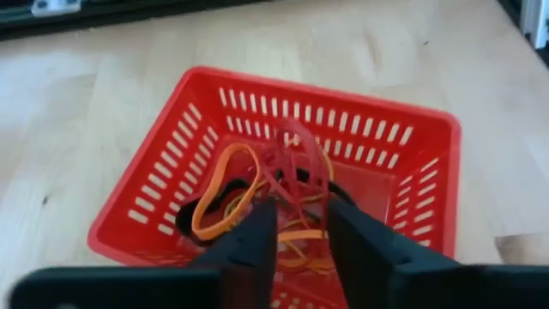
Of the point at [107, 21] and the point at [80, 124], the one in front from the camera's view is the point at [80, 124].
The point at [66, 103] sits 247 millimeters from the camera.
By my estimate, the point at [455, 160] is 124 millimeters from the camera.
Of the two, the point at [431, 236] and the point at [292, 255], the one nearest the camera is the point at [431, 236].
Straight-line distance, the point at [107, 21] to the point at [407, 158]: 325 millimeters.
The z-distance from the camera to the point at [407, 158] is 161 millimeters.
